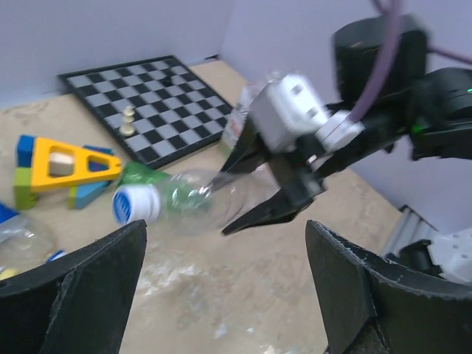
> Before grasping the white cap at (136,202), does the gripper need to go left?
yep
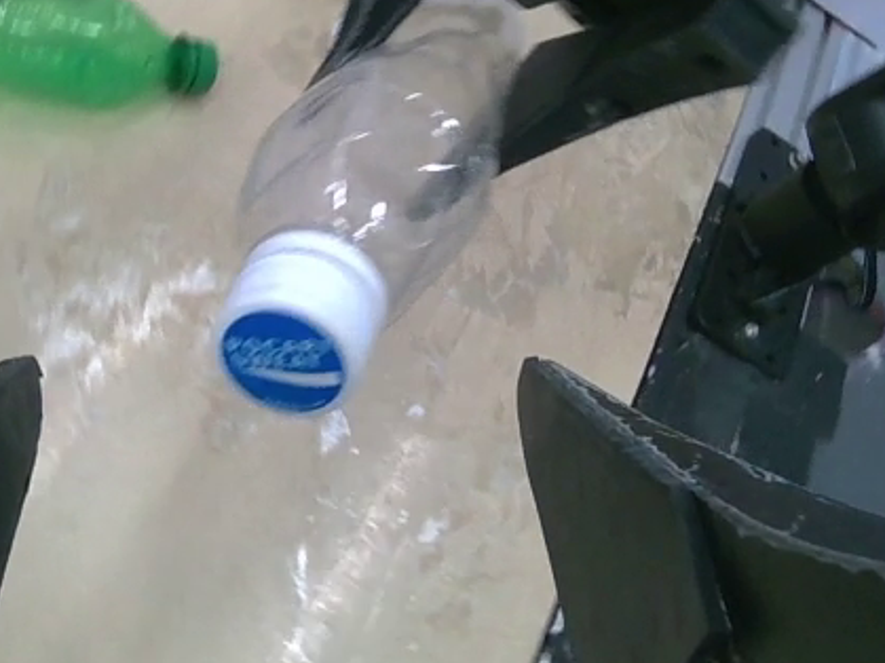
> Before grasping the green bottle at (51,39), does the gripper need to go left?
yep
